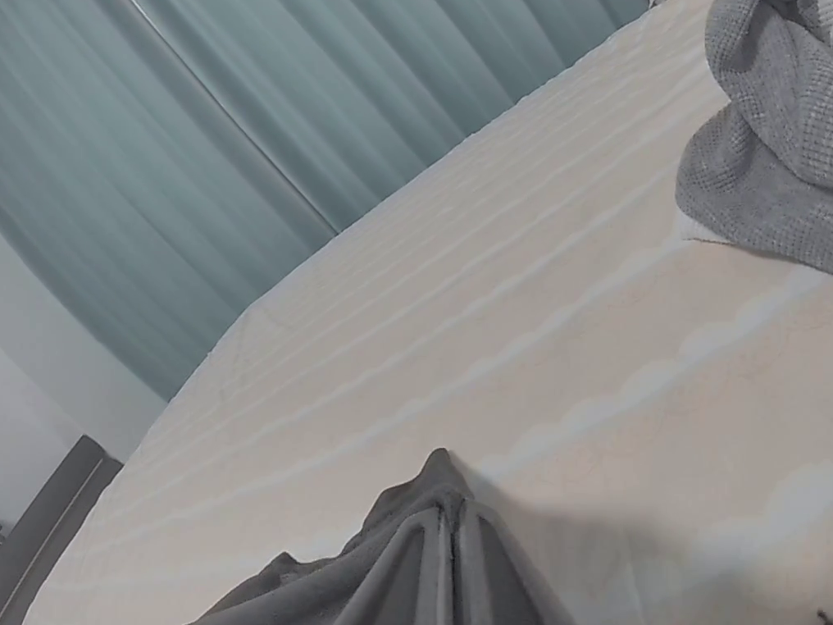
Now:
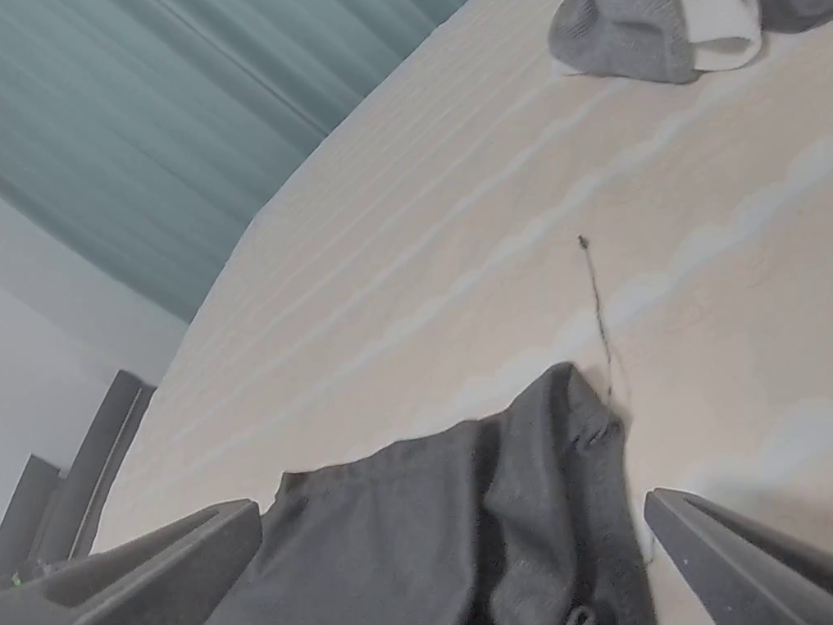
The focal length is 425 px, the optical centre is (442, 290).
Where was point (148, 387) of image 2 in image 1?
[112, 461]
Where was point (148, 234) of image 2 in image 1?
[137, 302]
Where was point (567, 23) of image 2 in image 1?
[710, 165]
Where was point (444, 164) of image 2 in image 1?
[502, 340]
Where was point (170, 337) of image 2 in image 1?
[145, 412]
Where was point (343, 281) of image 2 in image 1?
[337, 485]
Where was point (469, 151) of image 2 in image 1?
[544, 331]
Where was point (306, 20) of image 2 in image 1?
[332, 111]
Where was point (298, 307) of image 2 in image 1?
[272, 487]
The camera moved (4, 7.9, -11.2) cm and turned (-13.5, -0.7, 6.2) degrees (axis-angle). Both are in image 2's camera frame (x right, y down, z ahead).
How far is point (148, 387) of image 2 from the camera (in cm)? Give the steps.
In image 1: (112, 461)
Lens distortion: too large to triangulate
Depth: about 206.7 cm
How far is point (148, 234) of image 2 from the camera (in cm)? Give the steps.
In image 1: (137, 302)
Lens distortion: too large to triangulate
Depth: about 197.3 cm
